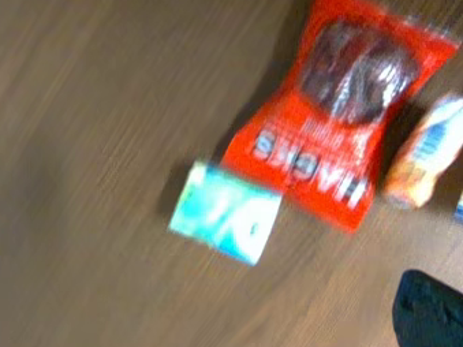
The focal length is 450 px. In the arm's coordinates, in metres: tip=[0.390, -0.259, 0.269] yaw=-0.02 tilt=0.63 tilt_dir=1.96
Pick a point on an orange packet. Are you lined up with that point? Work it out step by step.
Orange packet: at (303, 149)
Where the gripper would land, going straight down: (275, 220)
Error right in the image: about 0.023 m
Error up in the image: about 0.052 m
Image right, in the arm's axes = (cos(yaw), sin(yaw)) = (cos(-0.02), sin(-0.02)) = (1.000, -0.020)
Image up, in the arm's axes = (-sin(yaw), cos(yaw)) = (0.020, 1.000)
Move = error right * image right + error up * image up = 0.023 * (1.000, -0.020) + 0.052 * (0.020, 1.000) = (0.024, 0.052) m
New position = tip + move = (0.390, -0.259) + (0.024, 0.052) = (0.414, -0.207) m
Length of the move = sqrt(0.024^2 + 0.052^2) = 0.057 m
Lined up (within 0.02 m)? 0.057 >= 0.02, so no
